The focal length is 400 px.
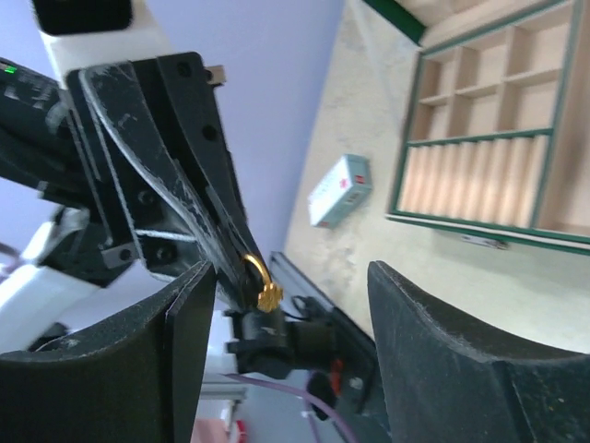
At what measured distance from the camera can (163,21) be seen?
64.0 centimetres

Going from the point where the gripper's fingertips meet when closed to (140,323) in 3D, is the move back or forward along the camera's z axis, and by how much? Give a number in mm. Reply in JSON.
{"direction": "back", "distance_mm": 63}

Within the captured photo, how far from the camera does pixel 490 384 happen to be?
0.06 m

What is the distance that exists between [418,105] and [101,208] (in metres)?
0.30

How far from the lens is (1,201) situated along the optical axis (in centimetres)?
62.3

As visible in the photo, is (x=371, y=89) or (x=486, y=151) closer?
(x=486, y=151)

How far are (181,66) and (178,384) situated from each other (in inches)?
5.77

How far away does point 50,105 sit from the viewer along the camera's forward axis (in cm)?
23.8

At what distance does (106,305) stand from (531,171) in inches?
26.97

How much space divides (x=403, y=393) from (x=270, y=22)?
0.71m

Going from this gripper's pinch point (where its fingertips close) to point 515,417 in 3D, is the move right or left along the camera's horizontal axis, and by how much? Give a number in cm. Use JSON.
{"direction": "right", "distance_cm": 3.2}

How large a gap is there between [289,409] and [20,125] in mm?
560

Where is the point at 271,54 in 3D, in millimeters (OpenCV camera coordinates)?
(-42, -293, 710)

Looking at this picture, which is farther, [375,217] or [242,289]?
[375,217]

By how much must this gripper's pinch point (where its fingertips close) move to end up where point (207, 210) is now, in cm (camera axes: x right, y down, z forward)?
(-3.4, -2.2, 1.4)

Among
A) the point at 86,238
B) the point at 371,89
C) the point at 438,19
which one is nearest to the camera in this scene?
the point at 86,238

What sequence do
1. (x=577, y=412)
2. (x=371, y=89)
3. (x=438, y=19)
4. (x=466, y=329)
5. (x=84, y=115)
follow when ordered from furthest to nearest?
1. (x=371, y=89)
2. (x=438, y=19)
3. (x=84, y=115)
4. (x=466, y=329)
5. (x=577, y=412)

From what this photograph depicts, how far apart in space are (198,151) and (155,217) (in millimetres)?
42

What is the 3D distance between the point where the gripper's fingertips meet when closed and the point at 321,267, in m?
0.48

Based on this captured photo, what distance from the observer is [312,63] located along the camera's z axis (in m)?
0.74

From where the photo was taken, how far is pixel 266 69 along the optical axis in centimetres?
71.3

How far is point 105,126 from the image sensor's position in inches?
6.77

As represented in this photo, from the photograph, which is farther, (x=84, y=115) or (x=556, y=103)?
(x=556, y=103)

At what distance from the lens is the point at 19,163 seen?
241mm

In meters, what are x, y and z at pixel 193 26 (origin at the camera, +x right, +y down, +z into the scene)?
(-0.167, -0.319, 0.656)

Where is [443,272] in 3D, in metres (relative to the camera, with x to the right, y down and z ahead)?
(0.147, 0.051, 0.395)

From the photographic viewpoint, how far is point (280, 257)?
0.79 metres
